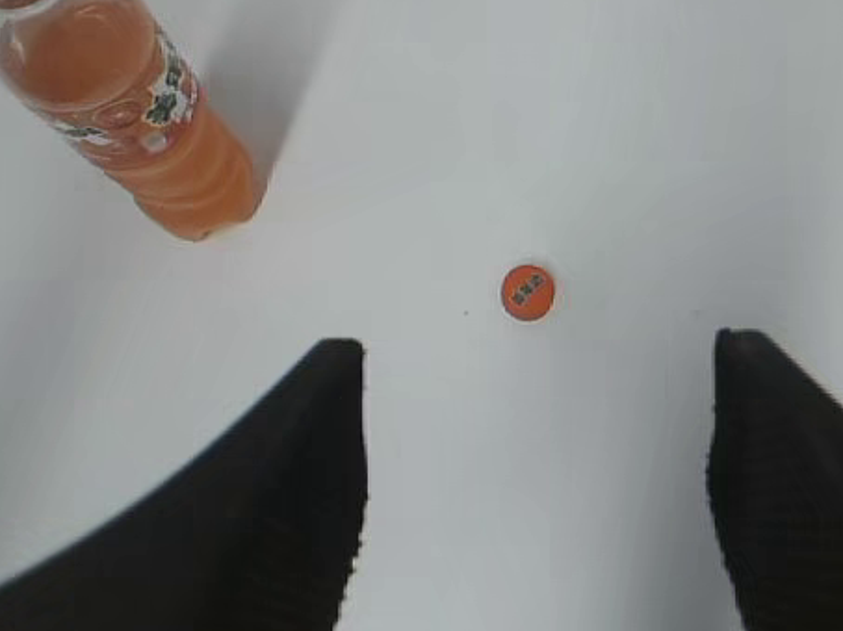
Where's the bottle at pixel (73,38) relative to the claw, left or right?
left
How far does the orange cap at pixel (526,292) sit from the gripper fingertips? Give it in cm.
37.3 cm
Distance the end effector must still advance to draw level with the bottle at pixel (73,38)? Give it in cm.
23.4 cm
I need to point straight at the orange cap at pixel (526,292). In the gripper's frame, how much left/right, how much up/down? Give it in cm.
0.5 cm to the left; 16.9 cm down
